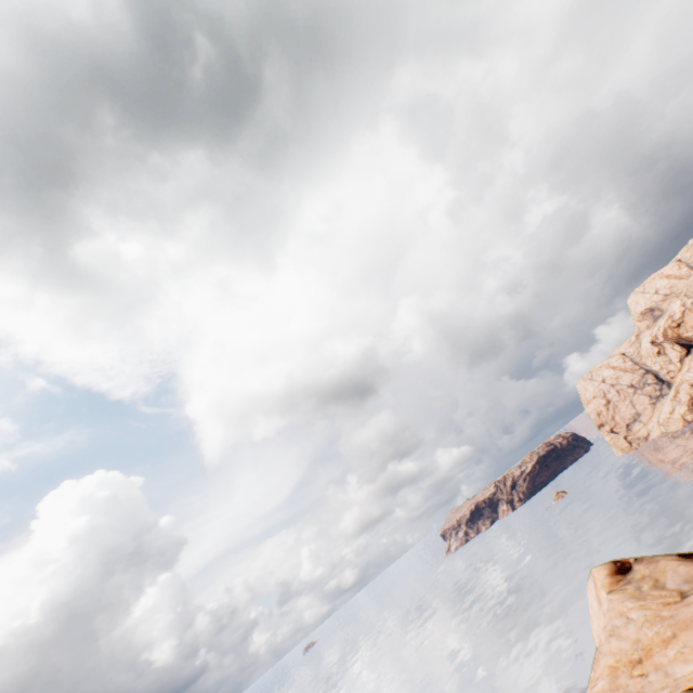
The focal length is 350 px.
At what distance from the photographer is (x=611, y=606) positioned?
1495 cm

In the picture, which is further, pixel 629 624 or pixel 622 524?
pixel 622 524

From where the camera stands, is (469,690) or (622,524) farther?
(622,524)

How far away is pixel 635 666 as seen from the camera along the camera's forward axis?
39.5 ft

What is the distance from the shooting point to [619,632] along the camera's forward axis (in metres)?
13.6

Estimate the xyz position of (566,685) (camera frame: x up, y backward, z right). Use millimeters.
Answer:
(-45188, -46125, 29333)

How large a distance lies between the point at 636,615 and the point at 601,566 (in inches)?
263

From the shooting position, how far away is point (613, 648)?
524 inches

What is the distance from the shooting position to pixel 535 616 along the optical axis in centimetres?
6788

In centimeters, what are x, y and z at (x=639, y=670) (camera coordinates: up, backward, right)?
(-1106, -1181, 999)

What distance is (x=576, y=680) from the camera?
45781 millimetres

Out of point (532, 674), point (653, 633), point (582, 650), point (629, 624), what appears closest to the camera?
point (653, 633)

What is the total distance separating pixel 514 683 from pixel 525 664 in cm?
390

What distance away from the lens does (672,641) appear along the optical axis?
38.0ft

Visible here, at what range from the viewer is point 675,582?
1427 centimetres

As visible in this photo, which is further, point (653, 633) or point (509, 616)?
point (509, 616)

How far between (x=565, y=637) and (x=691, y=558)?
56407mm

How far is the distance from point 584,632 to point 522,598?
29.7 metres

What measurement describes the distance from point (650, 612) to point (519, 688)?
194 ft

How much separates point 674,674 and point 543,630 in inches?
2742

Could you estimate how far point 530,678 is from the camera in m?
52.9

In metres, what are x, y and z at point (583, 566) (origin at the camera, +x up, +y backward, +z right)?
(-45.71, -71.88, 49.08)

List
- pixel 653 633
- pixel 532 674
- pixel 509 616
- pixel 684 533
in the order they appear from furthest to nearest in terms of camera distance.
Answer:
pixel 509 616 > pixel 684 533 > pixel 532 674 > pixel 653 633
